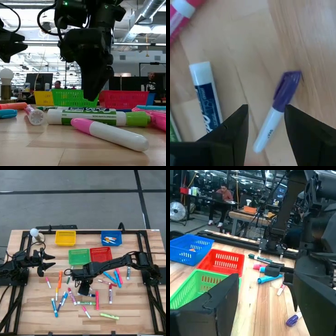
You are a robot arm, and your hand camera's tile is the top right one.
| vertical aim offset for the purple marker @ (275, 109), gripper frame | Down 1.0 cm |
| approach-axis distance from fingertips to the purple marker @ (275, 109) | 1.7 cm |
| L/R offset from the jaws to the purple marker @ (275, 109) | Right 1.0 cm |
